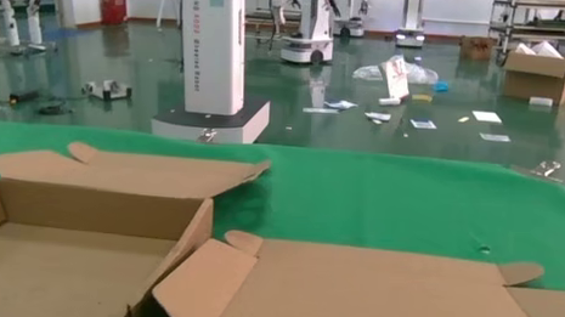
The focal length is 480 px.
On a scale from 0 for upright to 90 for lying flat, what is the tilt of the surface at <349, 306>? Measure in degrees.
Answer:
~80 degrees
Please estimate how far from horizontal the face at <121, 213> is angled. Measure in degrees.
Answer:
~84 degrees
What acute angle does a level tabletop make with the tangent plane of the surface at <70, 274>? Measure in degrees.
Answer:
~1 degree
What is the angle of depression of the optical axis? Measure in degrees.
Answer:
~20 degrees
